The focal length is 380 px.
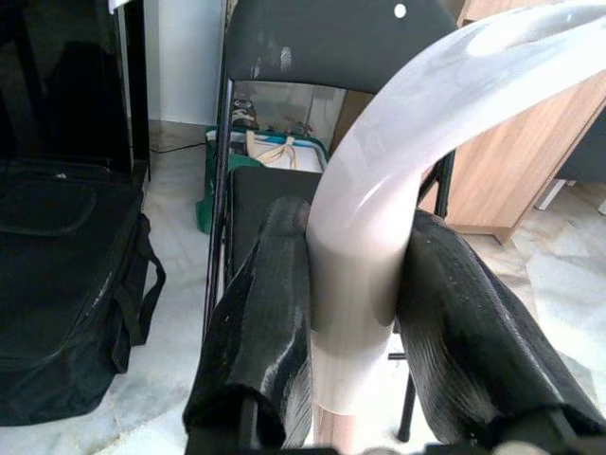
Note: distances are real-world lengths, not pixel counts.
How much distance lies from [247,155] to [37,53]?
1.729 feet

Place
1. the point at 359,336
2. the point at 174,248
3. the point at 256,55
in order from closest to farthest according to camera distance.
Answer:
the point at 359,336 → the point at 256,55 → the point at 174,248

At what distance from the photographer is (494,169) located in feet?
3.864

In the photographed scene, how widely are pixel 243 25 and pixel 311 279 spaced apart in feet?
1.933

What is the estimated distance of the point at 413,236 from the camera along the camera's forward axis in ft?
0.252

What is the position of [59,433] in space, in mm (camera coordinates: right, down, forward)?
(-437, 375, 677)

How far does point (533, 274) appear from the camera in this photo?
1309 millimetres

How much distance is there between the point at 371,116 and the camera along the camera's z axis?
0.066 metres

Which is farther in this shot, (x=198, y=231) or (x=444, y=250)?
(x=198, y=231)

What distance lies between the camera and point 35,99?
843 mm

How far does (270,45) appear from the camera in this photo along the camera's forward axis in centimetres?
58.5

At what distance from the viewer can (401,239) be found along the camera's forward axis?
0.072 metres

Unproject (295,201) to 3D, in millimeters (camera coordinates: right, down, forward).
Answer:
(-2, -5, 85)

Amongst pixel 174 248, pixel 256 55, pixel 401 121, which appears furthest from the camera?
pixel 174 248

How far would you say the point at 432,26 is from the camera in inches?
25.15

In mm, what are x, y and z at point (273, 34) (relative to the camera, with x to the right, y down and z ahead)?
(-49, -288, 583)

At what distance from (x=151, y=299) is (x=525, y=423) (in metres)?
0.918

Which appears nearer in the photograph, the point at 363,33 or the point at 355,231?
the point at 355,231

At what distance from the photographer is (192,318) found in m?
0.899

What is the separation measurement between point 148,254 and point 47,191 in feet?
0.816

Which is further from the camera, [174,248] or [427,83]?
[174,248]

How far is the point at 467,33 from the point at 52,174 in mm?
1006

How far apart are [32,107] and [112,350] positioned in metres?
0.574
